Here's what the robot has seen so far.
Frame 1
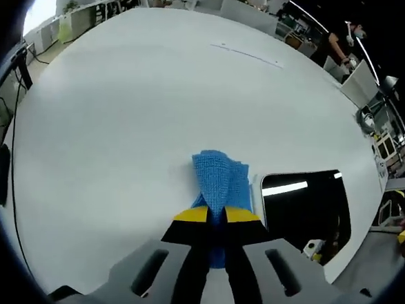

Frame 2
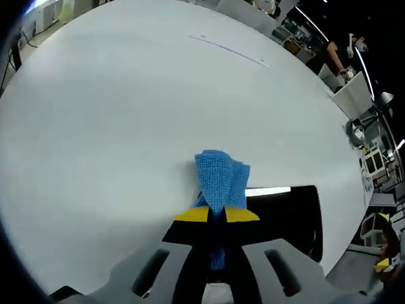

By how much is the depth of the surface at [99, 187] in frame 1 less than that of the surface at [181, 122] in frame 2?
55 mm
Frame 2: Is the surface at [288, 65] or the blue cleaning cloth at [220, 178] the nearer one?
the blue cleaning cloth at [220, 178]
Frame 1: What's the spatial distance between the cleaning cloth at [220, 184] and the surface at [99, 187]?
approximately 121 mm
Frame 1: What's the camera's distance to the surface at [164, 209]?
approximately 126 mm
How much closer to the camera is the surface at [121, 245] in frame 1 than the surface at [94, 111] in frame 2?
38 mm
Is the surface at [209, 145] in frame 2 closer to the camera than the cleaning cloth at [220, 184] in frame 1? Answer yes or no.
no
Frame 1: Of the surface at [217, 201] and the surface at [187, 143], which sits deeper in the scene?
the surface at [187, 143]
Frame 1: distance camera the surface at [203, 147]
approximately 167 mm
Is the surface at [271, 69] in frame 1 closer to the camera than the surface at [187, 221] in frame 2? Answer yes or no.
no
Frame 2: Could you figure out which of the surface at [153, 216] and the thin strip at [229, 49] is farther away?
the thin strip at [229, 49]
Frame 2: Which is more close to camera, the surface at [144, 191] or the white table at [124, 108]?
the surface at [144, 191]
